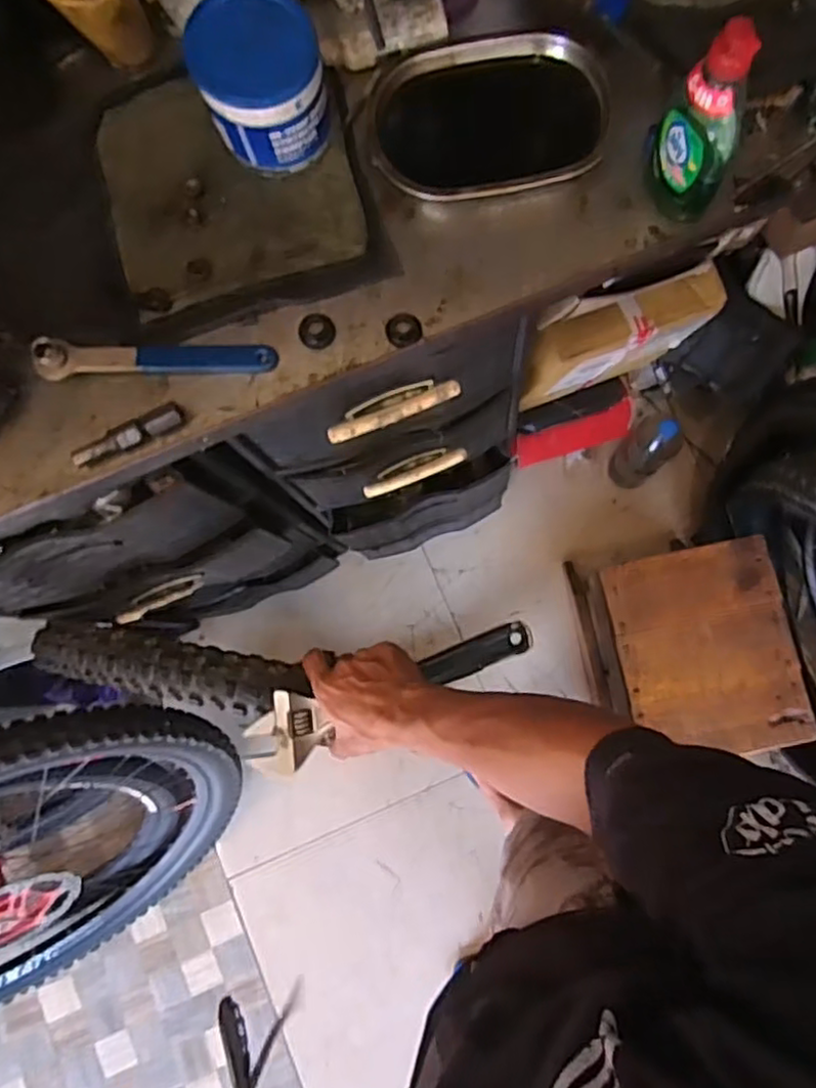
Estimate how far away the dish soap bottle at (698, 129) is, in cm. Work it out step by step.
Opposite edges: (752, 19), (661, 211)
True size ≈ 16.8 cm
Size in the image = √((752 - 661)² + (211 - 19)²) = 212 px
Focal length ≈ 690 px
Distance from the camera = focal length × true size / size in the image = 690 × 16.8 / 212 = 54.7 cm
